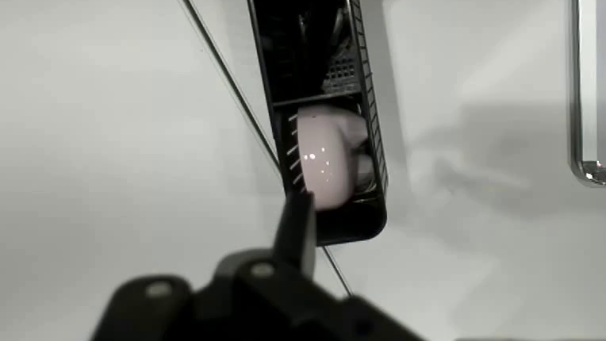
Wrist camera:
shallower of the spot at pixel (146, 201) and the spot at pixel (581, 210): the spot at pixel (581, 210)
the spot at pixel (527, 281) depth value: 46.3cm
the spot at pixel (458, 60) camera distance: 43.8cm
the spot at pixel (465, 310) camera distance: 47.9cm
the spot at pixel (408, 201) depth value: 46.9cm
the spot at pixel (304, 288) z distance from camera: 11.1cm
